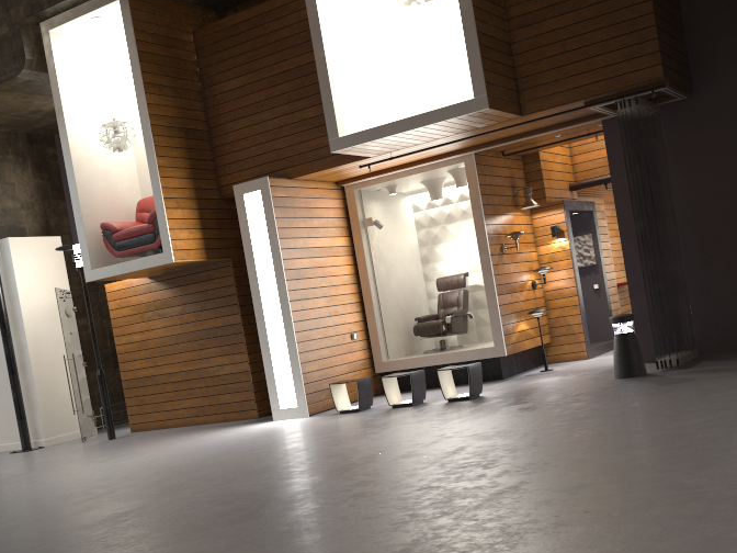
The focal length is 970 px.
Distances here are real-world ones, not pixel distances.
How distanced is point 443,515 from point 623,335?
5.99 meters

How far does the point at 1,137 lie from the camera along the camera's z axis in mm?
15834

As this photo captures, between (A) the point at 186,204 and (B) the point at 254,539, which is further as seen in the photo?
(A) the point at 186,204

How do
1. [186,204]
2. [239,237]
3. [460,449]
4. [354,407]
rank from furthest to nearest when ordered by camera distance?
[239,237] → [186,204] → [354,407] → [460,449]

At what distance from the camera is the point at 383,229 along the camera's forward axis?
14.3 m

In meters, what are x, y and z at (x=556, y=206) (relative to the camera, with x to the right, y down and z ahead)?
(2.70, -0.99, 14.08)

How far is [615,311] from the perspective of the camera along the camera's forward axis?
17072 mm

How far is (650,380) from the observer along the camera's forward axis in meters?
9.96

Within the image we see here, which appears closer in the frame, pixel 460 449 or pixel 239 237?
pixel 460 449

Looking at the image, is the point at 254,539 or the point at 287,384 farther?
the point at 287,384

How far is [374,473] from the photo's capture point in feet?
22.7

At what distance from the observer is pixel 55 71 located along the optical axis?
1322cm

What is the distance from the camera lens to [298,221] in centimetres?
1280

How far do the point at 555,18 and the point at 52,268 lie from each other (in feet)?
28.5

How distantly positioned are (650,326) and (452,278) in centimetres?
420

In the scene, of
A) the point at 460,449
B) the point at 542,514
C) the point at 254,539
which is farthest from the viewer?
the point at 460,449

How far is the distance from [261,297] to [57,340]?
14.3 feet

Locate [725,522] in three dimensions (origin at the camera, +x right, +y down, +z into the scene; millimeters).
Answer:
(1522, 1048, 4081)

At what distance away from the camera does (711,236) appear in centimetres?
1149

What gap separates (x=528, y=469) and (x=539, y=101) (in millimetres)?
5918

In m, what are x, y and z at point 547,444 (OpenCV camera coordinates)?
(1.29, 1.21, 6.92)

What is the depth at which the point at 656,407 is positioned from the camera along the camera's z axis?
311 inches

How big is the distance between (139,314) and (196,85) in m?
3.42
